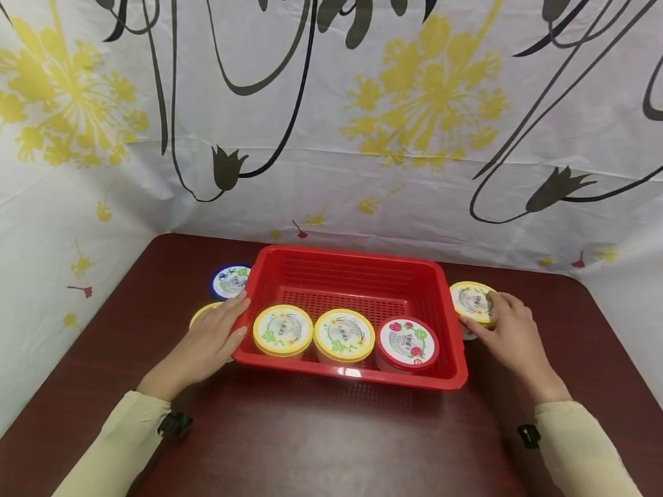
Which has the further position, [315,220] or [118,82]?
[315,220]

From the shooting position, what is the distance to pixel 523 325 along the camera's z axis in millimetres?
515

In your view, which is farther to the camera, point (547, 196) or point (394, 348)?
point (547, 196)

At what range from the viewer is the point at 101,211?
1.929ft

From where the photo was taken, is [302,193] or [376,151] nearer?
[376,151]

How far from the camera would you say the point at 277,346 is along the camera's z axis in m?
0.498

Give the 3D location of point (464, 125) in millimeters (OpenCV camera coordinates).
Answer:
(210, -218, 548)

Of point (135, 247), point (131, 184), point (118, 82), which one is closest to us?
point (118, 82)

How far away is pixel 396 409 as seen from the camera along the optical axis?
1.743ft

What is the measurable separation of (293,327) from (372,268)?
211mm

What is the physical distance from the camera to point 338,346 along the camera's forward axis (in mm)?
506

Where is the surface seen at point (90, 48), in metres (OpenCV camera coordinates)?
(-0.354, -0.327, 0.452)

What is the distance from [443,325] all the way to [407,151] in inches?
12.98

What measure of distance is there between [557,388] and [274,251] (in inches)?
18.89

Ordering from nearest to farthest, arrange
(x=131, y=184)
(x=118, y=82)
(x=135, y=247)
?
(x=118, y=82) → (x=131, y=184) → (x=135, y=247)

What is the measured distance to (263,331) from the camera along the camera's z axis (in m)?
0.513

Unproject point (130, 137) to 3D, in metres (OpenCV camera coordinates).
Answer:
(-0.364, -0.223, 0.565)

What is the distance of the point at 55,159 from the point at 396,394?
68.6 cm

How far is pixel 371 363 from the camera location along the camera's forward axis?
583 mm

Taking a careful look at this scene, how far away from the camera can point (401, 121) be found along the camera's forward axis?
1.771ft

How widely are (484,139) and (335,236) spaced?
0.350m

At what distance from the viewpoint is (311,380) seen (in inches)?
21.58

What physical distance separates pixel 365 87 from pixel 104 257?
0.580 metres
